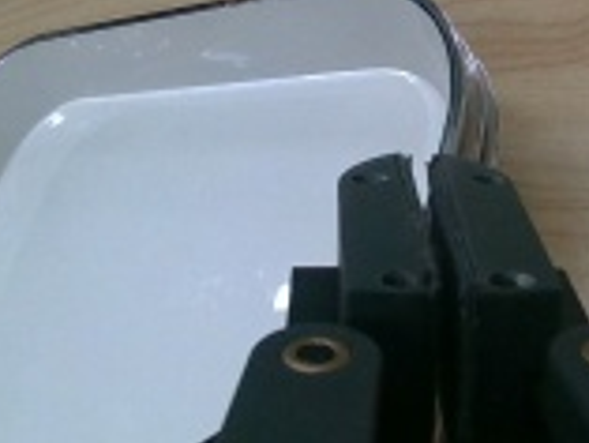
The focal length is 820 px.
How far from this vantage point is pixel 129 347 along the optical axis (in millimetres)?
175

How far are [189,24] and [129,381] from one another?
7.6cm

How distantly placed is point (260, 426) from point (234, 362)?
3.69 inches

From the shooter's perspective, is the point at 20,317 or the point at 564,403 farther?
the point at 20,317

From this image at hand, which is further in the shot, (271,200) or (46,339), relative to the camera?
(46,339)

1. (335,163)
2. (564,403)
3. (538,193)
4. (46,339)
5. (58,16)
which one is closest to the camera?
(564,403)

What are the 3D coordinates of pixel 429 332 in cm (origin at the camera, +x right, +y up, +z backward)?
(1.3, -1.0, -7.7)

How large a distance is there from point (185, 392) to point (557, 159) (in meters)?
0.083

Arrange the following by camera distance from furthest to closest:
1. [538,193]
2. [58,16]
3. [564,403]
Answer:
[58,16], [538,193], [564,403]

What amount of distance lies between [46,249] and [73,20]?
9.6 cm

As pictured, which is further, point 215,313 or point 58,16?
point 58,16

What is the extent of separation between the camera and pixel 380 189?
0.094m

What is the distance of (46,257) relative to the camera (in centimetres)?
20.3

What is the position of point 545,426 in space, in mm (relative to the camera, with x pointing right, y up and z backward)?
(22, -18, -72)

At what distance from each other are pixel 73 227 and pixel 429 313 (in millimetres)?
142

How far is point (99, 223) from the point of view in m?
0.197

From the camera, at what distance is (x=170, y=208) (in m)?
0.186

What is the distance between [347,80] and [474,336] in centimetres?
10.4

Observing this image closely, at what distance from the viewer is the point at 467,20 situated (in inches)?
6.54

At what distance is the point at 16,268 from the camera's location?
207 millimetres

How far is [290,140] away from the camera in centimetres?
17.3

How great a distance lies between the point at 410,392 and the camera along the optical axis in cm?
7.9

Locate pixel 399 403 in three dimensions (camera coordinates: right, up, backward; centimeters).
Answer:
(1.0, -1.7, -7.9)
